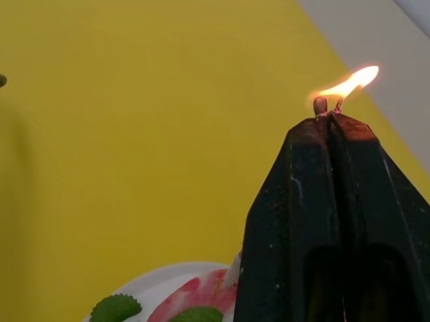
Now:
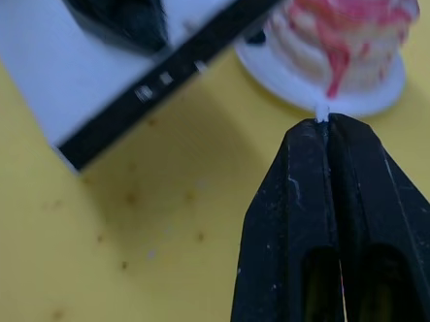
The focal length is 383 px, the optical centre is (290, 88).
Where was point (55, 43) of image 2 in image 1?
out of view
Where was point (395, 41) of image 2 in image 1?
out of view
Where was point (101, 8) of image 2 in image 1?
moved
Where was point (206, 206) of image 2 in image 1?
out of view
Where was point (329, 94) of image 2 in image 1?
out of view
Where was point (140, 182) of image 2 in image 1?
out of view
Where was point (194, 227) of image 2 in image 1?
out of view
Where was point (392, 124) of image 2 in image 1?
out of view
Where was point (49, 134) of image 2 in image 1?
out of view
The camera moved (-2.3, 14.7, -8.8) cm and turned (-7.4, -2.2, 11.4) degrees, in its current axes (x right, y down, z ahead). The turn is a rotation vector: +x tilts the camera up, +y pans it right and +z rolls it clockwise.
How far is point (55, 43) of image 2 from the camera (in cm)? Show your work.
Match in image 1: out of view, so can't triangulate
Estimated depth ≈ 11.9 cm
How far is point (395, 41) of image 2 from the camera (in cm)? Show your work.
Match in image 1: out of view, so can't triangulate
Estimated depth ≈ 21.6 cm
